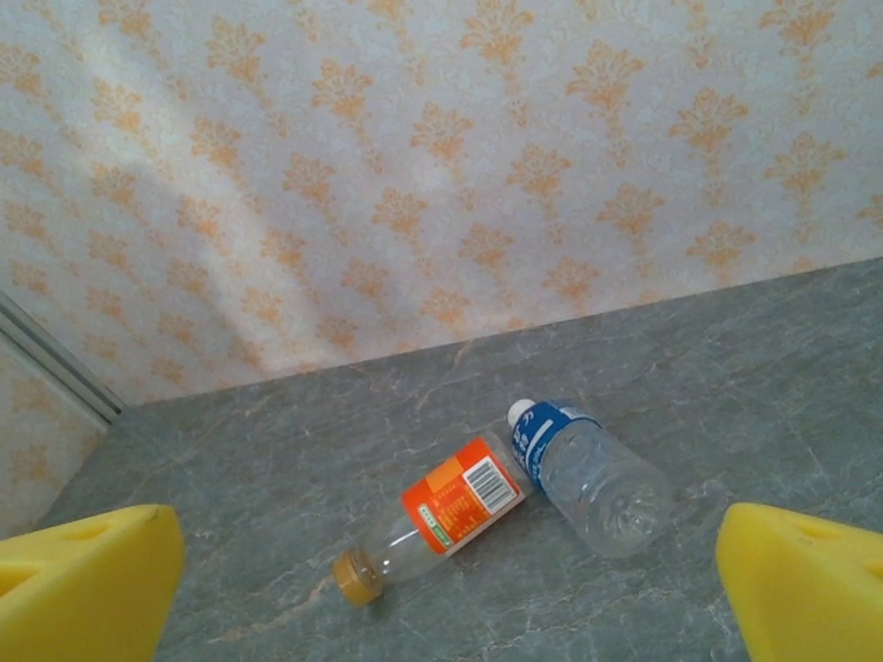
Seen from the wrist camera, is moving the bottle at pixel (x=614, y=497) toward the orange label at pixel (x=471, y=490) a move to the right or to the left? Format: JSON
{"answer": "left"}
The spot occupied by the blue label at pixel (x=538, y=426) is where the bottle at pixel (x=614, y=497) needs to end up; what move in the camera's left/right, up/down and forward/back directions gets it there? (Unit: centimeters) Round it. Use signs: + is right and down and forward. Format: JSON
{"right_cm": -3, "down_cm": -3, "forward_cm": 7}
